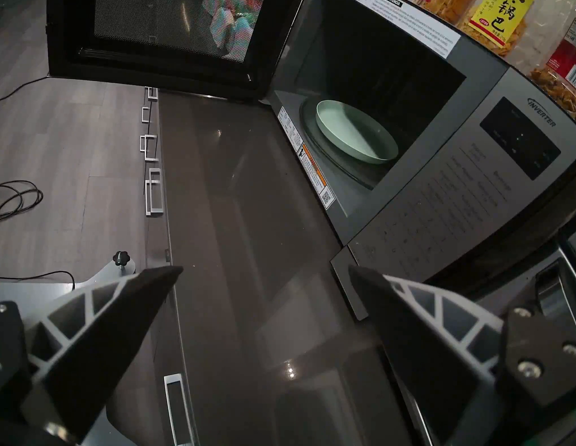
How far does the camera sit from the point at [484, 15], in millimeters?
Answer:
332 mm.
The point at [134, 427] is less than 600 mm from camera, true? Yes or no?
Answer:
No.
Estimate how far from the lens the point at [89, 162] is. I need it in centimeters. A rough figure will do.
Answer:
129 cm.
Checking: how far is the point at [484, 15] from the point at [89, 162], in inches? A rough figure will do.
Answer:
65 in.
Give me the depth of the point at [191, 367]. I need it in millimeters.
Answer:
251 mm.
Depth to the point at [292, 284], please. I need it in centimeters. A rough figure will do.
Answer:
35 cm.
